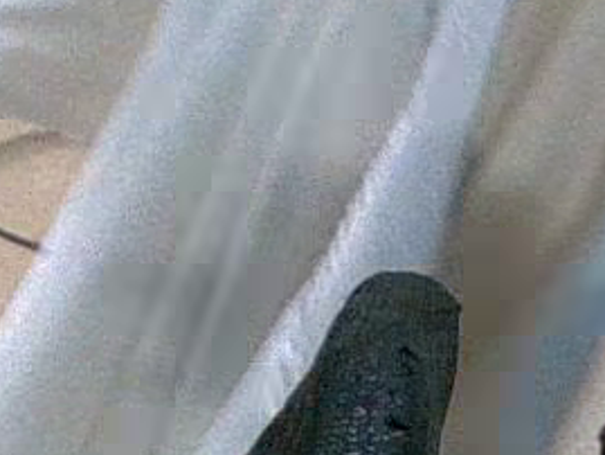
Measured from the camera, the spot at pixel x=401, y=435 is 68 millimeters away.
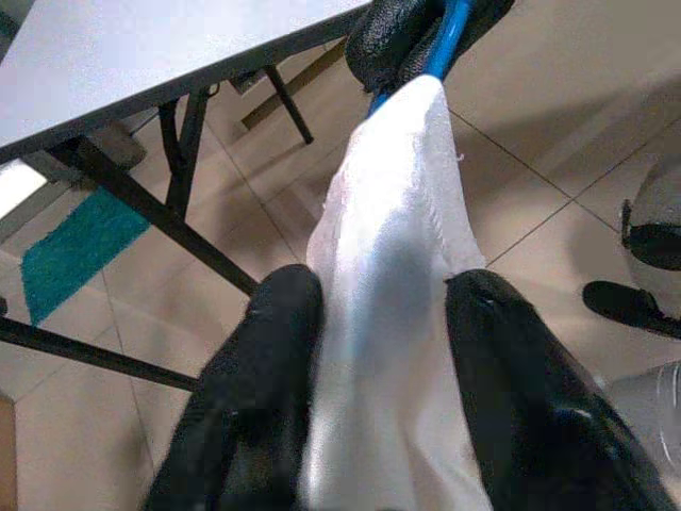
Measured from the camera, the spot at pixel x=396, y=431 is 82 millimeters away.
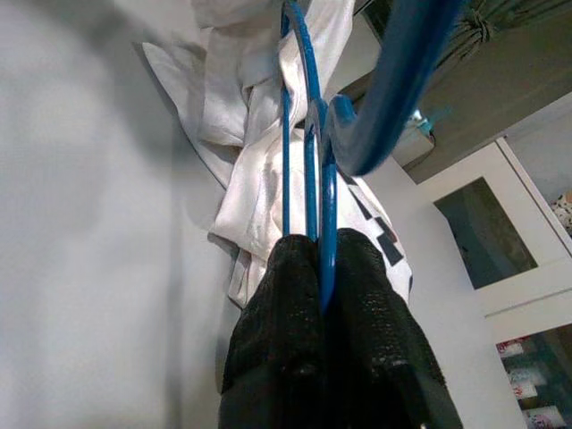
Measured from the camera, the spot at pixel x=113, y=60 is 217 millimeters away.
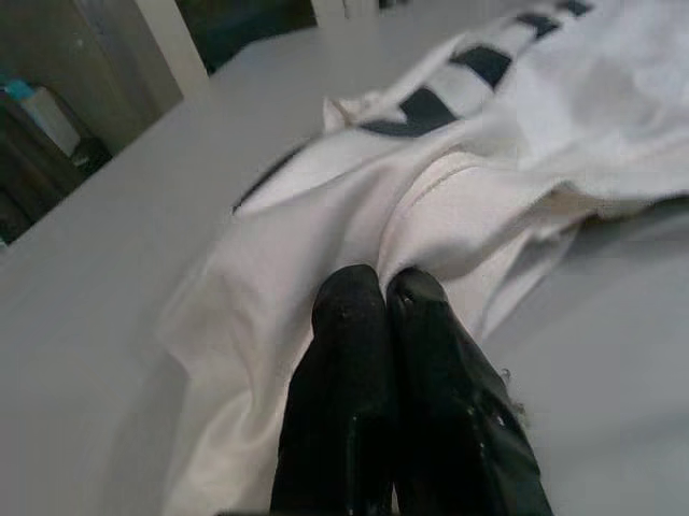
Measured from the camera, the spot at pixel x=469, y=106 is 175 millimeters away.
